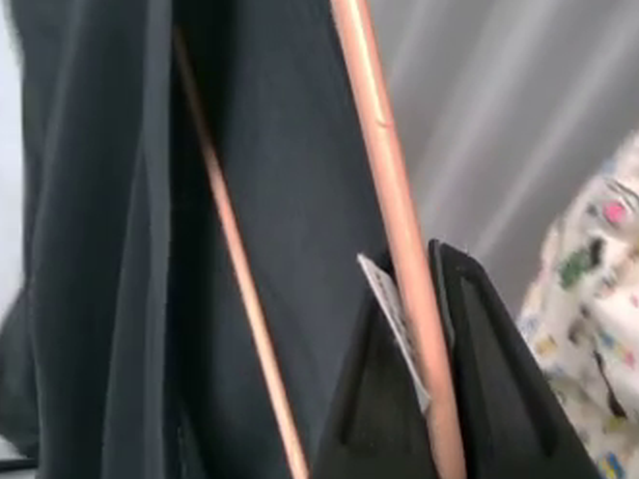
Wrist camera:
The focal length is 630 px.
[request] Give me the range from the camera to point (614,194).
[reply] 54 cm.
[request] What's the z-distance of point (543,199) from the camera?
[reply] 129 cm.
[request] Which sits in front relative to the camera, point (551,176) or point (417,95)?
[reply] Point (551,176).
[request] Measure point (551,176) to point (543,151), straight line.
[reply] 5 cm.
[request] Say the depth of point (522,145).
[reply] 132 cm.
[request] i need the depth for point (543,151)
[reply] 127 cm.
